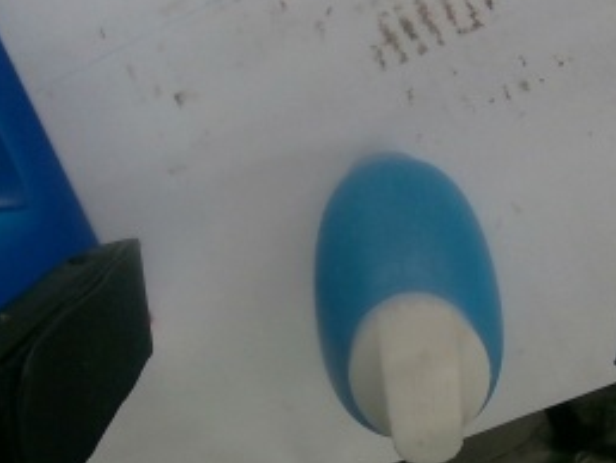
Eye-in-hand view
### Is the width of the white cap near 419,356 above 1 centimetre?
yes

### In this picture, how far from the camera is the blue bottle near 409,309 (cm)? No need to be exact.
12 centimetres or so.

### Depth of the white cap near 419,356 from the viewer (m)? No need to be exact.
Depth: 0.11 metres.

